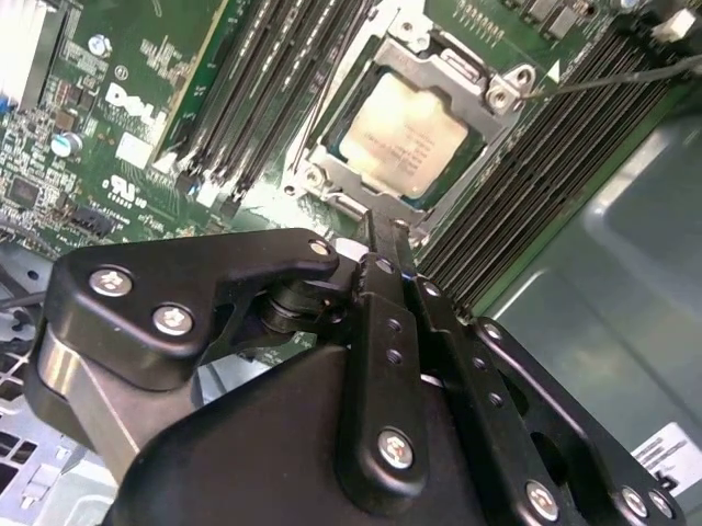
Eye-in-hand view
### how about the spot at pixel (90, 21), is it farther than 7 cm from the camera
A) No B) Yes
B

